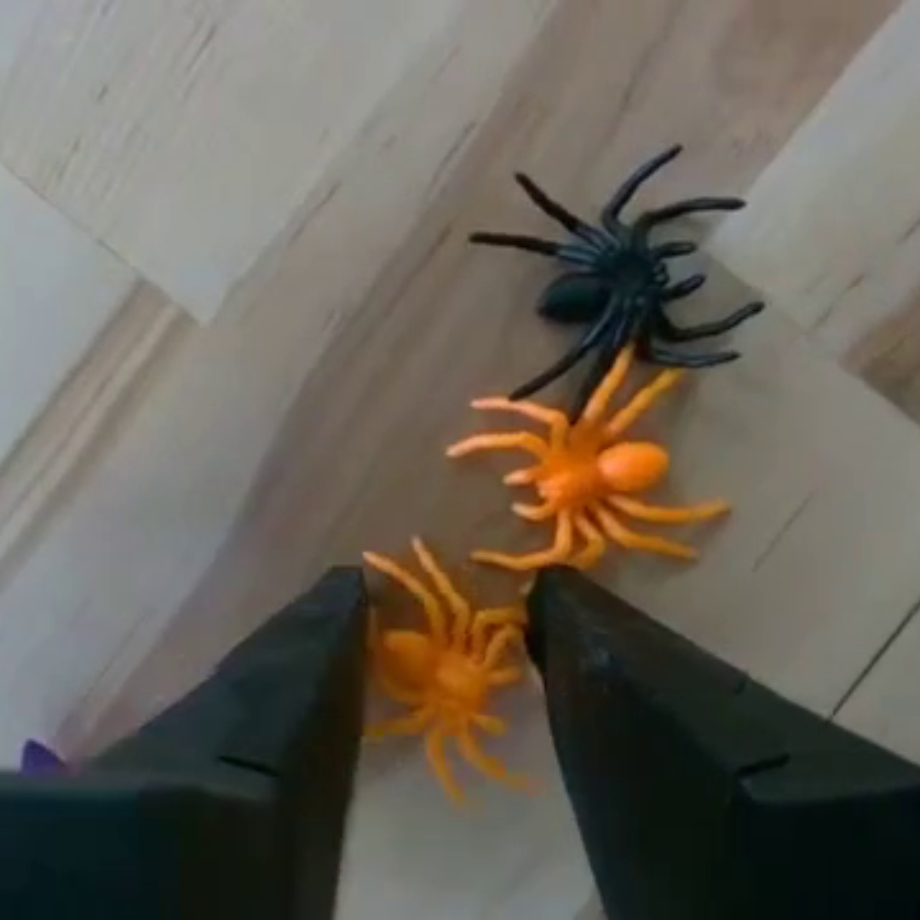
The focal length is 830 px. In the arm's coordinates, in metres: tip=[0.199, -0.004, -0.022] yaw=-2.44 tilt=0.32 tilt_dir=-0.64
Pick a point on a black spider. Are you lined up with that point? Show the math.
Black spider: pixel (619, 256)
Going straight down, the gripper lands at: (465, 611)
Offset right in the image ≈ 0.019 m
Offset up in the image ≈ 0.044 m
Image right, in the arm's axes = (cos(yaw), sin(yaw)) = (cos(-2.44), sin(-2.44)) = (-0.764, -0.645)
Image up, in the arm's axes = (-sin(yaw), cos(yaw)) = (0.645, -0.764)
Move = offset right · image right + offset up · image up = 0.019 · (-0.764, -0.645) + 0.044 · (0.645, -0.764) = (0.014, -0.046) m
Target = tip + move = (0.199, -0.004) + (0.014, -0.046) = (0.213, -0.050) m
Distance to move = √(0.014² + (-0.046)²) = 0.048 m
Lined up (within 0.02 m)? 0.048 ≥ 0.02, so no
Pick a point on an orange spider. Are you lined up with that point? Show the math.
Orange spider: pixel (443, 670)
Going straight down, the gripper lands at: (465, 611)
Offset right in the image ≈ -0.002 m
Offset up in the image ≈ -0.004 m
Image right, in the arm's axes = (cos(yaw), sin(yaw)) = (cos(-2.44), sin(-2.44)) = (-0.764, -0.645)
Image up, in the arm's axes = (-sin(yaw), cos(yaw)) = (0.645, -0.764)
Move = offset right · image right + offset up · image up = -0.002 · (-0.764, -0.645) + (-0.004) · (0.645, -0.764) = (-0.001, 0.004) m
Target = tip + move = (0.199, -0.004) + (-0.001, 0.004) = (0.198, 0.000) m
Distance to move = √((-0.001)² + 0.004²) = 0.004 m
Lined up (within 0.02 m)? 0.004 < 0.02, so yes
